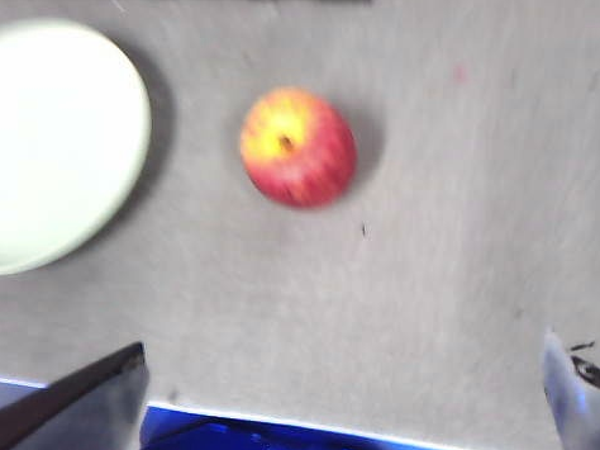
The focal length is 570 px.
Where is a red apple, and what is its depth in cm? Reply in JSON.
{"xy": [296, 145], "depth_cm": 33.9}
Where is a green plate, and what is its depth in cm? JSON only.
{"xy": [27, 140], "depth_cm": 43.8}
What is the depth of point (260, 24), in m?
0.438
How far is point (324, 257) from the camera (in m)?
0.380
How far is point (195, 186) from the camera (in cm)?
40.8
